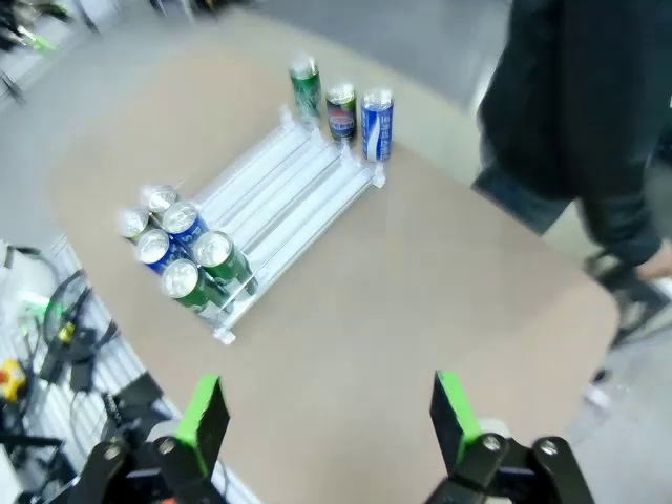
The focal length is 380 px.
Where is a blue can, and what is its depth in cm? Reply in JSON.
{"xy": [376, 102], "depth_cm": 55.8}
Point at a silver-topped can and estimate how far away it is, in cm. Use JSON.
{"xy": [158, 251], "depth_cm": 47.3}
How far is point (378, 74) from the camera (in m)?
2.030
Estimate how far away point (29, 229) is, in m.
1.851
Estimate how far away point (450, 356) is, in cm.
52.2
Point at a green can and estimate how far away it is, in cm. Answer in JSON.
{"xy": [215, 252], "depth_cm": 46.4}
